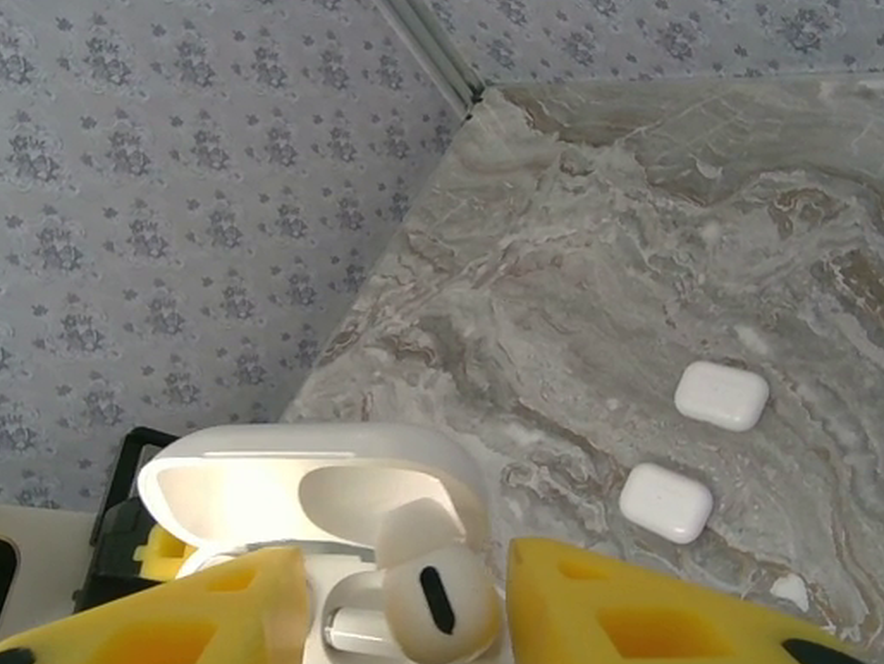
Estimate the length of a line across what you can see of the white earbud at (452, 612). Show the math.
Real size ≈ 1.6 cm
Endpoints: (384, 575), (496, 636)
Size in the image = √((496 − 384)² + (636 − 575)²) = 128 px
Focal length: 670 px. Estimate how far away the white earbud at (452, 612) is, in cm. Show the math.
Depth = focal length × real size / size in the image = 670 × 1.6 / 128 = 8.4 cm
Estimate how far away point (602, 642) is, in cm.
6.4
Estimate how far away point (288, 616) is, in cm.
8.3
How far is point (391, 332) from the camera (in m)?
0.740
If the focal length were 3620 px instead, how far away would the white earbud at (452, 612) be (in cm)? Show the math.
Depth = focal length × real size / size in the image = 3620 × 1.6 / 128 = 45.2 cm
